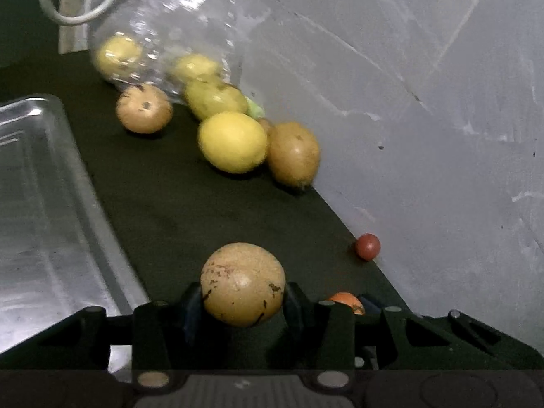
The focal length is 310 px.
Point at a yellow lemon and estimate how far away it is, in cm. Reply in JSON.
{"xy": [232, 141], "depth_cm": 25.2}
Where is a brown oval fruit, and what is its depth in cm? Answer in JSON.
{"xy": [241, 279], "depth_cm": 14.2}
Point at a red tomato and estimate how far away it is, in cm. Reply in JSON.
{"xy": [368, 246], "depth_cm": 26.4}
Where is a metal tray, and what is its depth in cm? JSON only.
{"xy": [14, 246], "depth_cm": 18.0}
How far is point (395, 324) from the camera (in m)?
0.085
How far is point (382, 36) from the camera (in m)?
0.199
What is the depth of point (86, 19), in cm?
43.5
